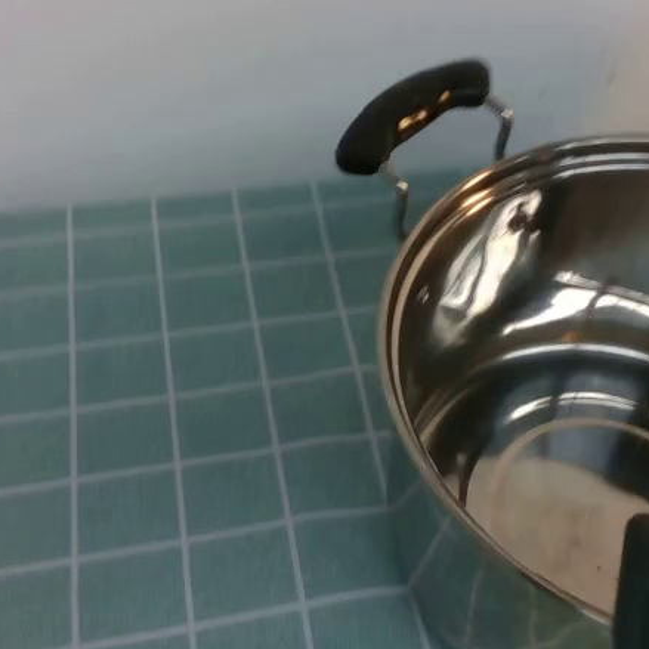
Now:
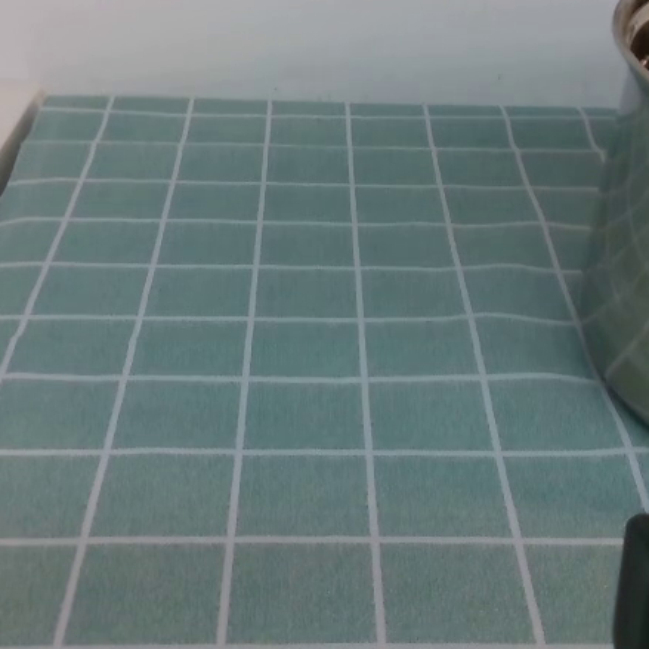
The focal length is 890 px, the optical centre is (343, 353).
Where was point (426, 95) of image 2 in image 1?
[235, 181]
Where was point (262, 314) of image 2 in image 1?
[85, 549]
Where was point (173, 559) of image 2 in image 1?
out of view
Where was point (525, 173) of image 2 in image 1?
[339, 292]
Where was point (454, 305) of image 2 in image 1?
[274, 504]
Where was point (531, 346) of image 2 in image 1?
[347, 550]
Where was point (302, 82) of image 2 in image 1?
[101, 184]
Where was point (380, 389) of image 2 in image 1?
[207, 638]
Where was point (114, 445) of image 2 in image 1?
out of view
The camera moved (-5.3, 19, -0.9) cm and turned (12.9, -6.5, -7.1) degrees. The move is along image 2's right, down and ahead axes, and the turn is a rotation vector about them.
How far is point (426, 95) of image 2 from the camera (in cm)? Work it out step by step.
Match in image 1: (235, 181)
Lens distortion: small
Corrected for the turn = (235, 181) rotated by (-12.9, 6.5, 7.1) degrees = (347, 378)
Parallax in y = 378 − 95 = 283 px
Pixels from centre = 378 − 353 = 25 px
Depth = (focal length × move down − pixels from centre × move ahead) / parallax = (890 × 19 − 25 × (-0.9)) / 283 = (16910 − (-22.5)) / 283 = 16932.5 / 283 = 59.8 cm
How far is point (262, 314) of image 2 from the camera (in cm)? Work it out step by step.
Match in image 1: (85, 549)
Lens distortion: small
Corrected for the turn = (85, 549) rotated by (-12.9, 6.5, 7.1) degrees = (141, 734)
Parallax in y = 734 − 314 = 420 px
Pixels from centre = 734 − 353 = 381 px
Depth = (focal length × move down − pixels from centre × move ahead) / parallax = (890 × 19 − 381 × (-0.9)) / 420 = (16910 − (-342.9)) / 420 = 17252.9 / 420 = 41.1 cm
